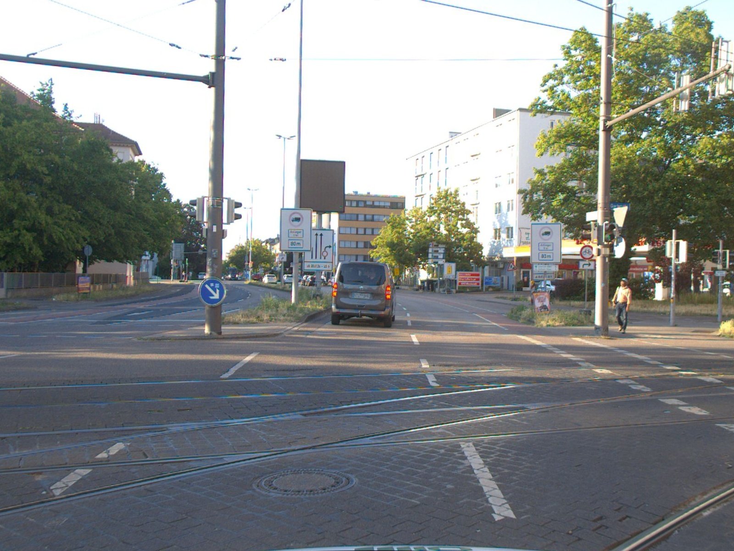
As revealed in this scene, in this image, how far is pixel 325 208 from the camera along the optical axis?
40.2 metres

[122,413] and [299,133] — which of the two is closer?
[122,413]

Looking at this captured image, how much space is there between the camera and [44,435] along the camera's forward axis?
23.9 feet

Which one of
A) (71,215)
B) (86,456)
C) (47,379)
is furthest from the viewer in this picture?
(71,215)

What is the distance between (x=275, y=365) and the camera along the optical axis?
508 inches

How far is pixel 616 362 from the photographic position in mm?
14518

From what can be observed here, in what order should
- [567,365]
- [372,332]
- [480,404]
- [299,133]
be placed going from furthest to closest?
1. [299,133]
2. [372,332]
3. [567,365]
4. [480,404]

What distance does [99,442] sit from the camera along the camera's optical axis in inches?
275

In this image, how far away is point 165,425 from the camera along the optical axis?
781 cm

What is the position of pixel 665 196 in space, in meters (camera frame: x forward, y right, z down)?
(34.82, 14.11, -3.54)

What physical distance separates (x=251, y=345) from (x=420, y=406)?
25.5 ft

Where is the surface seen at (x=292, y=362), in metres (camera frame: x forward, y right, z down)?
(13.34, -1.33, 1.50)

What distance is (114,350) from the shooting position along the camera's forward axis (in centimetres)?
1496

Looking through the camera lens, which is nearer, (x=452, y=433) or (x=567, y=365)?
(x=452, y=433)

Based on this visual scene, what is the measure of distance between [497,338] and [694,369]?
23.4 feet

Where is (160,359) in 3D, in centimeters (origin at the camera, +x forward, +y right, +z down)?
(1330, -369, 144)

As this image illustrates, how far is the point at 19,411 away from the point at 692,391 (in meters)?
9.11

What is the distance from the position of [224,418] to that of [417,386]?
349 centimetres

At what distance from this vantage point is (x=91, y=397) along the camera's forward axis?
9.38 m

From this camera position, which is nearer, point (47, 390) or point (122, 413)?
point (122, 413)

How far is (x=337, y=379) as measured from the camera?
11.4 meters

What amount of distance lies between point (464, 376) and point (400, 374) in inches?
42.0

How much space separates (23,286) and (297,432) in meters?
38.7
